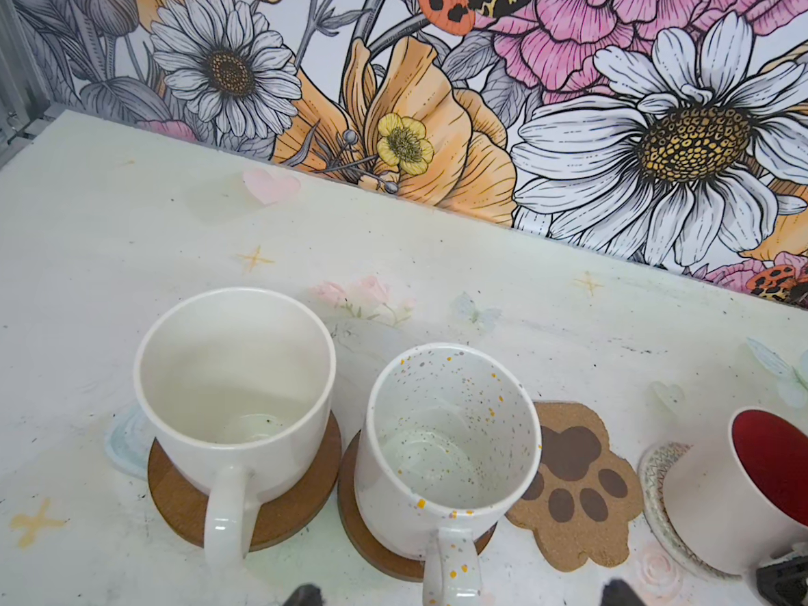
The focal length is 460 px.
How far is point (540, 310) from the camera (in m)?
0.451
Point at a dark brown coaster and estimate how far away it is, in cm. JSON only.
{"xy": [180, 502], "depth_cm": 26.0}
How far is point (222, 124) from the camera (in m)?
0.465
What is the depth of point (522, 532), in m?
0.318
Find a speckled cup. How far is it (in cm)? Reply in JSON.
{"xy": [447, 444], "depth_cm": 31.4}
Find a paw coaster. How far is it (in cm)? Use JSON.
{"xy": [577, 495], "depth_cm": 33.9}
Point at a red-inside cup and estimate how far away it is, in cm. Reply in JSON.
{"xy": [783, 471], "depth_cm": 33.0}
